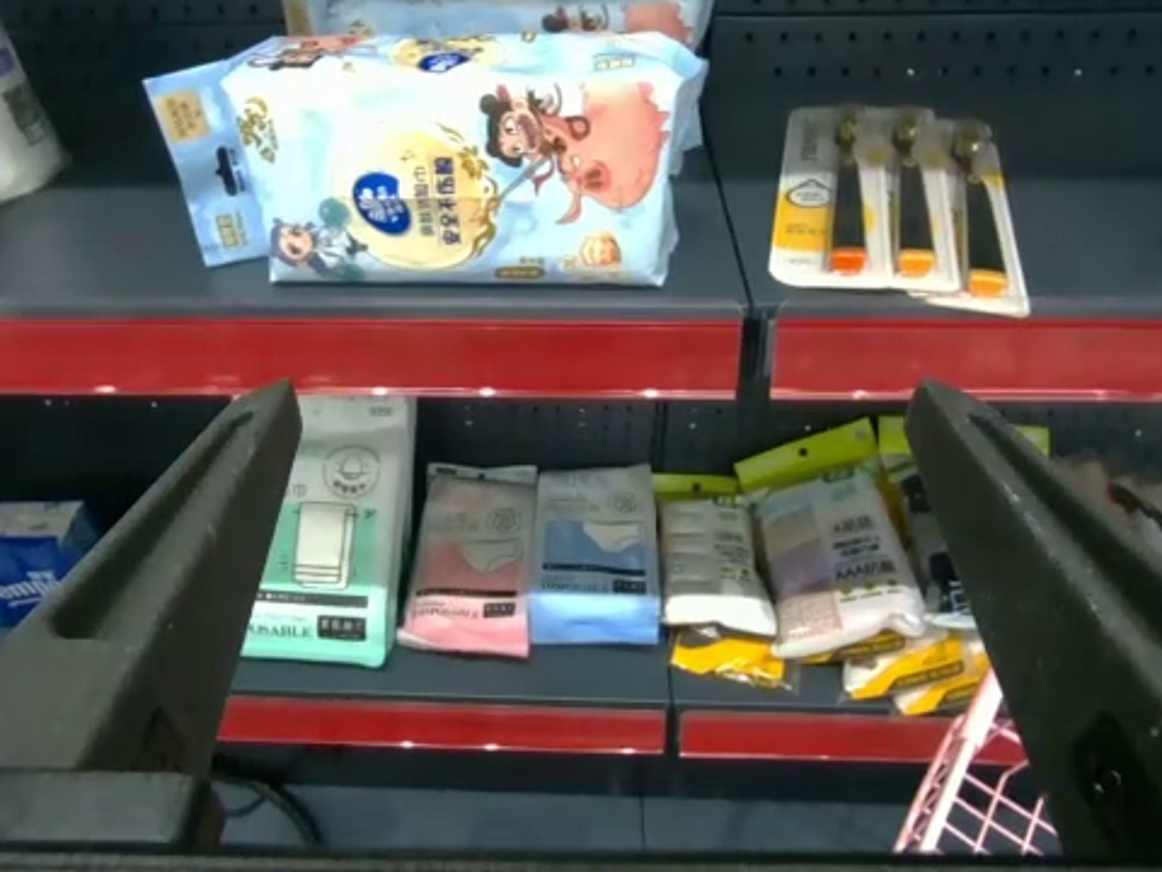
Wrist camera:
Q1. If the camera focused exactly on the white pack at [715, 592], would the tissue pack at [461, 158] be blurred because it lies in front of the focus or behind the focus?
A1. In front of the focus

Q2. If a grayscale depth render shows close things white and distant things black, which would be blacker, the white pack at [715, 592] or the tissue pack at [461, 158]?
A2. The white pack

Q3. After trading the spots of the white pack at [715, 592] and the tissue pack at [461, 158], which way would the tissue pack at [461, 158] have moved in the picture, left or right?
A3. Right

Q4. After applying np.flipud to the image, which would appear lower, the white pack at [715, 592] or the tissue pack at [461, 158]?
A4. The tissue pack

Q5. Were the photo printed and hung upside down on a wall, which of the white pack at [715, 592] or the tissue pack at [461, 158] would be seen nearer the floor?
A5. The tissue pack

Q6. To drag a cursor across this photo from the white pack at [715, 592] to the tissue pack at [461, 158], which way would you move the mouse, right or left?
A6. Left

